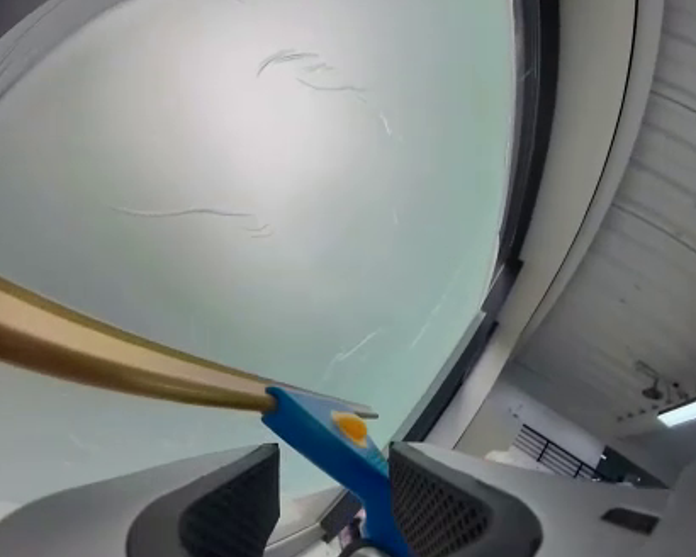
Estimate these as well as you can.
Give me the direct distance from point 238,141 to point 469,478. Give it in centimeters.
roughly 24.5 cm
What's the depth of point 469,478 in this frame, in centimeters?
Looks like 6.4 cm.
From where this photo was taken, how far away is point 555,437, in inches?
It's roughly 115.3 in from the lens.
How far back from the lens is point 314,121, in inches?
9.0 in from the camera.
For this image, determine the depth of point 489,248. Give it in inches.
Estimated at 41.6 in.
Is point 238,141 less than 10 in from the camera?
yes
